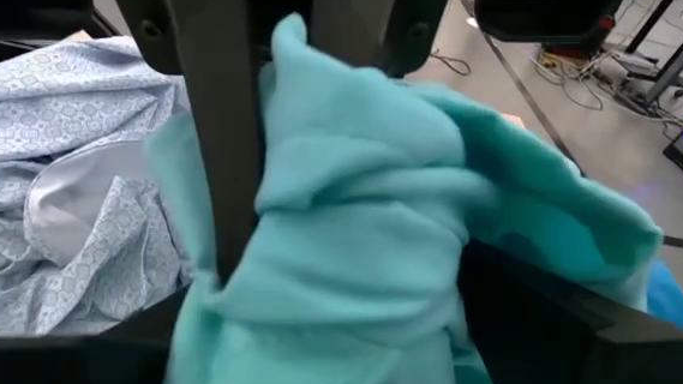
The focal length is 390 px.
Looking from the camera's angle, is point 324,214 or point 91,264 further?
point 91,264

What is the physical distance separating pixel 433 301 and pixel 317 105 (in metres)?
0.038

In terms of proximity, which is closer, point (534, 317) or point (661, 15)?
point (534, 317)

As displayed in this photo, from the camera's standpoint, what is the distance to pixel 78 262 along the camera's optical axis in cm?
18.1

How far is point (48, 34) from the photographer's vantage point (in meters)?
0.105

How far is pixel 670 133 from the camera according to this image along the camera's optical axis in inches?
117.27

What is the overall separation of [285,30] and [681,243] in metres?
2.621

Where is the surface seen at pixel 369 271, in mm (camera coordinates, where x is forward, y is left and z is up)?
(63, -4, -13)

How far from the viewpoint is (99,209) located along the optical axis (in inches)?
7.76

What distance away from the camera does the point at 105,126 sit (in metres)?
0.222

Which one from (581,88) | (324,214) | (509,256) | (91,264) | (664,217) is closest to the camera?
(324,214)

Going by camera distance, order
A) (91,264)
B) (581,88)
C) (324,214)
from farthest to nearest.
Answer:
(581,88) > (91,264) > (324,214)

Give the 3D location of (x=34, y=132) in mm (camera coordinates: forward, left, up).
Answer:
(203, 165, 32)

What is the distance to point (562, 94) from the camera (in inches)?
123.90

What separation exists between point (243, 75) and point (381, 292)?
4.1cm

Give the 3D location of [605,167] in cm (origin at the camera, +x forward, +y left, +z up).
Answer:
(242.3, -161.3, 15.0)

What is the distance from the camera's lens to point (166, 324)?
0.060 m

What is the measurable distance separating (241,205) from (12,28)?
0.096 metres

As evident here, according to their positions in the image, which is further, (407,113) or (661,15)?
(661,15)

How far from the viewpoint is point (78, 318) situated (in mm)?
182

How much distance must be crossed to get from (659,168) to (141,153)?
317.8 centimetres

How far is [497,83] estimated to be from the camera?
3.064 m
